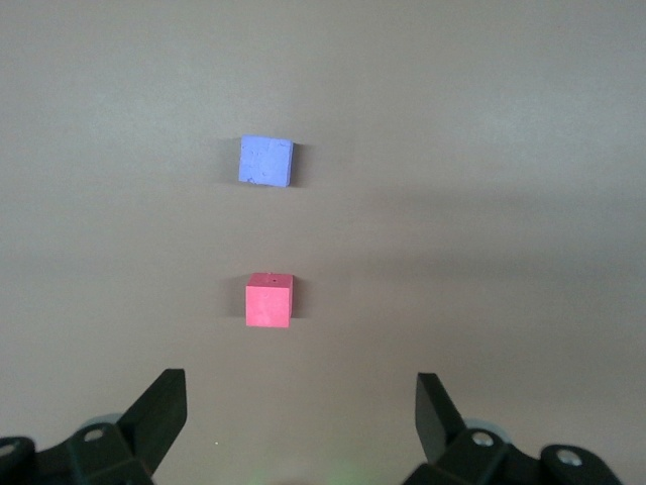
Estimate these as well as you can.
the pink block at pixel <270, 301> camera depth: 0.537 m
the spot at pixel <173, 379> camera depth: 0.140 m
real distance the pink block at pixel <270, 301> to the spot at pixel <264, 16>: 0.377 m
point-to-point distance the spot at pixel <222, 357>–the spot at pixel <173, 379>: 0.508 m
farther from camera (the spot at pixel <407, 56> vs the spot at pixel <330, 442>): The spot at pixel <330, 442>
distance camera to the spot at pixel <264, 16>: 0.508 m
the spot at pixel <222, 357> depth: 0.620 m
